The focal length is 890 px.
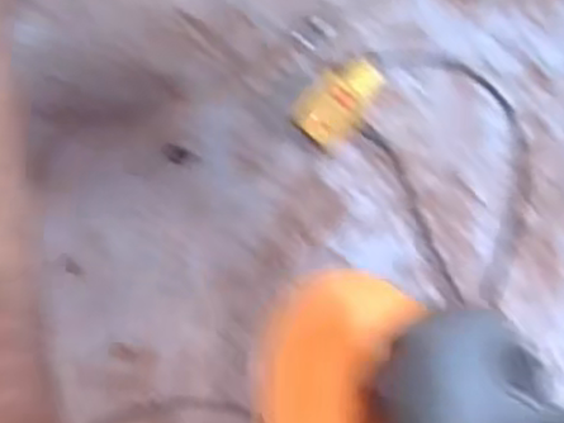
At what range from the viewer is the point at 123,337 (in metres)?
1.14

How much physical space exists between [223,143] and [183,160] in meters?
0.06

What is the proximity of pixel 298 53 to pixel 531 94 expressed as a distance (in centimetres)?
31.2

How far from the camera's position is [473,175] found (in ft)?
3.80

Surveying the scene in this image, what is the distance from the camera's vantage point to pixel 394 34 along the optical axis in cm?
115.0

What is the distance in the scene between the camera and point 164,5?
1149 mm

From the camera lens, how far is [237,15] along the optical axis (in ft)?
3.74

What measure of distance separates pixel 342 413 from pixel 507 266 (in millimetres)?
851

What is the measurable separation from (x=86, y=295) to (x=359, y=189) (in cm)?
37.5

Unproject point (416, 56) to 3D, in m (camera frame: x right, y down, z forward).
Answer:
(0.177, -0.205, 1.155)

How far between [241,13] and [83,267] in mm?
386

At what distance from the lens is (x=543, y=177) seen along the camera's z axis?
1.16m

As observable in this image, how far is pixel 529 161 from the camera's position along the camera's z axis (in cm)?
115.9

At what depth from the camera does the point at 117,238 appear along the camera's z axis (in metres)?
1.14

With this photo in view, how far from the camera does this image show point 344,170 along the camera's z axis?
3.753 feet

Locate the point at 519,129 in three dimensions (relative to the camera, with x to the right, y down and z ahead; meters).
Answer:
(0.312, -0.108, 1.158)

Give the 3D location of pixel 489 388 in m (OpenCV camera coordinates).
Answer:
(0.070, 0.059, 0.301)

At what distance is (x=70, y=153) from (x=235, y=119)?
0.21 m
